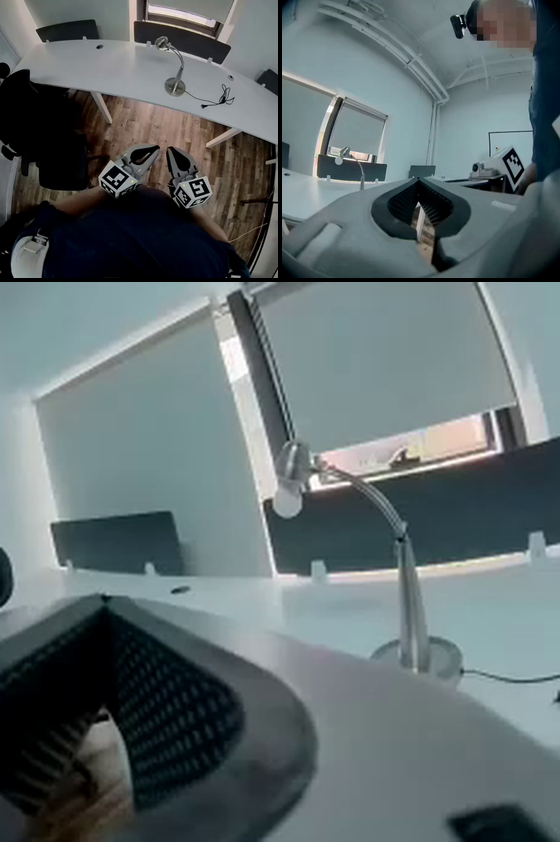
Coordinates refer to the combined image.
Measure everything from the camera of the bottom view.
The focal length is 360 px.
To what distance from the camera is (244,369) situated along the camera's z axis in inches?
49.99

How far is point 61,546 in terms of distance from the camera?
62.65 inches

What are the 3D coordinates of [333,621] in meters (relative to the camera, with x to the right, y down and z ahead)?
(0.122, 0.132, 0.908)

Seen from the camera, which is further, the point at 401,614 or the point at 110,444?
the point at 110,444

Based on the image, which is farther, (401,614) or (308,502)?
(308,502)

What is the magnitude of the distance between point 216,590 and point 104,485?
2.747 ft

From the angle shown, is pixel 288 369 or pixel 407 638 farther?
pixel 288 369

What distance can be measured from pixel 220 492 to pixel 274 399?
402 millimetres

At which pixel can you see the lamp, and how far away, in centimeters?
(421, 656), 62.1 centimeters

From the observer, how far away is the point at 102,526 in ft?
4.684

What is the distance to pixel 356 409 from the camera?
46.34 inches

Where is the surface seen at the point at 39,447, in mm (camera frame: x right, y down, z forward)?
(-1344, -595, 1708)

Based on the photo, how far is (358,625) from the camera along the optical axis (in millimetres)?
869

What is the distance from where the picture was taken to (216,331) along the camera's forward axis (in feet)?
3.802

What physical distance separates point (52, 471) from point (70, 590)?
81.7 cm

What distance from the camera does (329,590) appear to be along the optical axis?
1087mm

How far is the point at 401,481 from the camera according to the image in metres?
0.962

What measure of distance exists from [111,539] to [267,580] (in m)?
0.677
